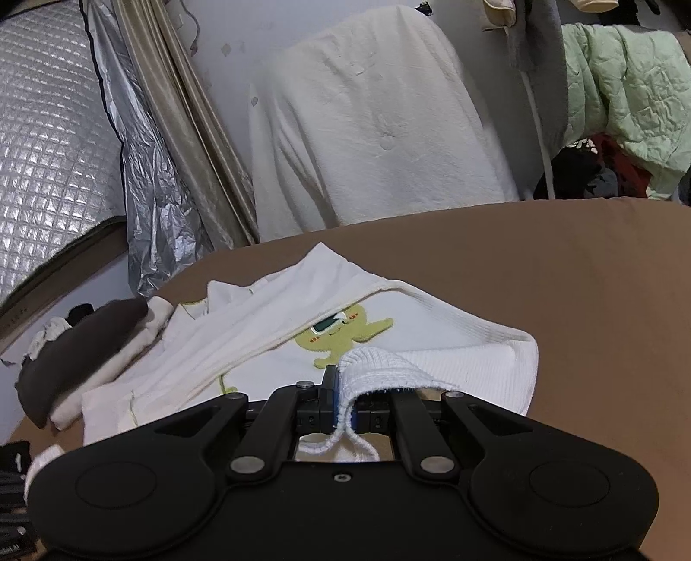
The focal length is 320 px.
Is the shirt @ x=268, y=328 less than 0.6 m out from the lens? Format: JSON Answer: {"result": true}
If I'm looking through this camera, how far away is the ribbed cuff @ x=380, y=367? In m, please. Format: JSON Answer: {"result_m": 0.118}
What distance separates the spot at pixel x=339, y=285 from the camera? In m, please. Format: JSON Answer: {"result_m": 0.446}
Okay, how far behind the spot at pixel x=339, y=116 does the spot at pixel x=268, y=38 sit? In m, please. Format: JSON Answer: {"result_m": 0.335}
the depth at the spot at pixel x=234, y=160? In m, please. Format: JSON Answer: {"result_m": 1.428}
From the camera, how far is the spot at pixel x=454, y=402? In m, please. Format: JSON Answer: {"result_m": 0.085}
From the camera, how far is the spot at pixel x=191, y=418? In m, please. Format: JSON Answer: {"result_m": 0.075}
